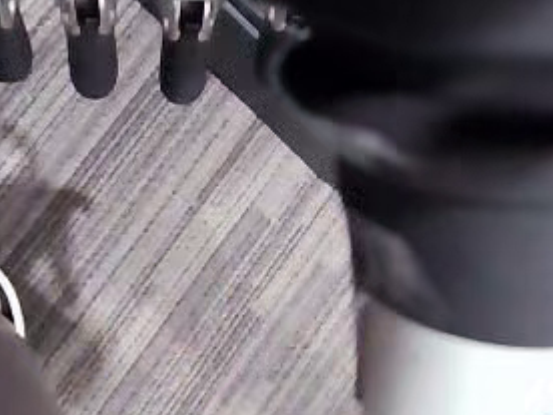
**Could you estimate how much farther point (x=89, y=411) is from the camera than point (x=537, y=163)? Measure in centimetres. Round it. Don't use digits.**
Forty-nine centimetres.

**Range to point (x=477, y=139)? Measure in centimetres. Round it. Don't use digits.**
Seven centimetres.

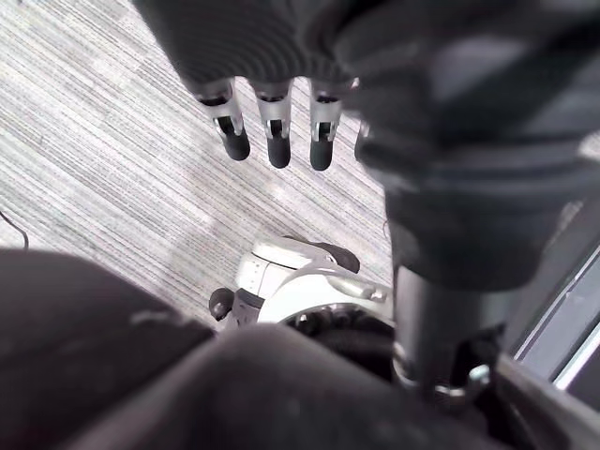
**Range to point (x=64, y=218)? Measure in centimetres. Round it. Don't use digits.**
Fifty-six centimetres.

